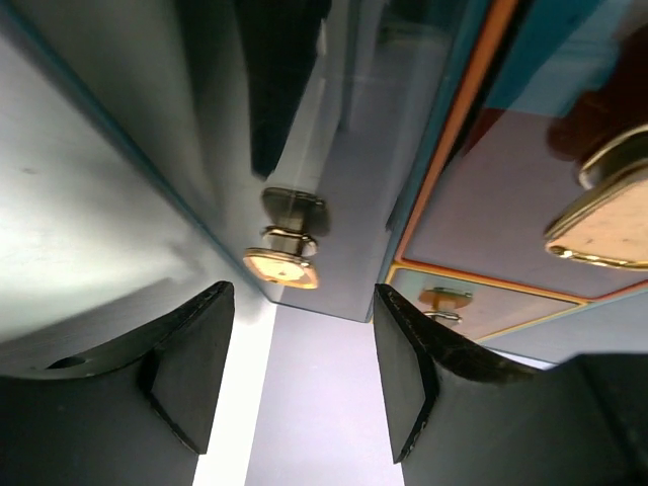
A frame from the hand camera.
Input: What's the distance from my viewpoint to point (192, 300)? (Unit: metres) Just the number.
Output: 0.123
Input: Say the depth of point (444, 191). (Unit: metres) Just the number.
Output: 0.093
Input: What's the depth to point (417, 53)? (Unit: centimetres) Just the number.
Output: 5.8
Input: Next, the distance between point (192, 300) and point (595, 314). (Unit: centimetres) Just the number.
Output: 15.3
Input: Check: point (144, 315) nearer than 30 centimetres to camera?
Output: yes
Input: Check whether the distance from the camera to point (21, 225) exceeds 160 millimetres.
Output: no
